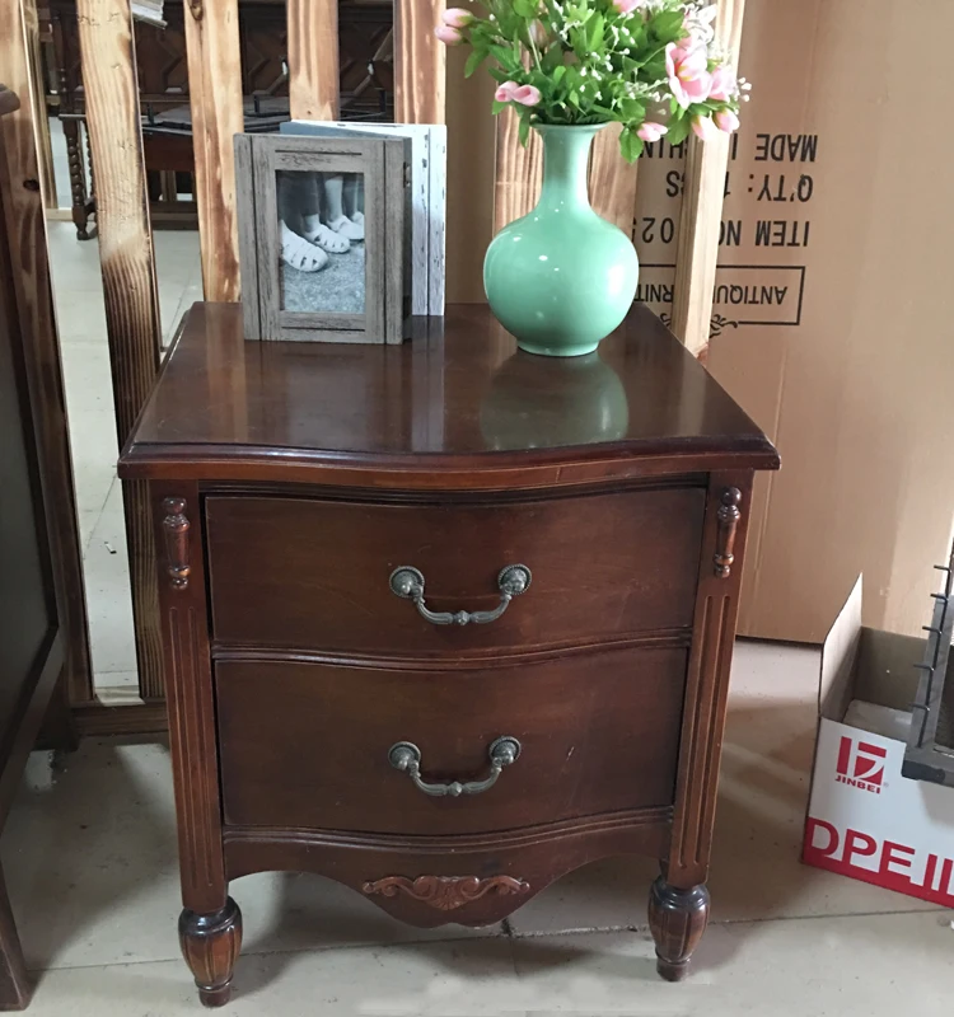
Q1. Check if the top drawer at pixel (458, 568) is closer to camera than the spot at (929, 28).
A1. yes

Q2. Check if the wooden nightstand at pixel (445, 614) is closer to camera than the spot at (911, 434).
A2. yes

Q3. Check if the spot at (64, 521) is closer to camera than the spot at (539, 607).
A3. no

Q4. How far would I have to move to get from the wooden nightstand at pixel (445, 614) to the top drawer at pixel (458, 568) in a straight line? Tell me briefly.
A4. It comes to 0.04 m.

Q5. Range to the celadon glaze vase at pixel (562, 258)? Tell me briefly.
A5. It's roughly 1.48 m from the lens.

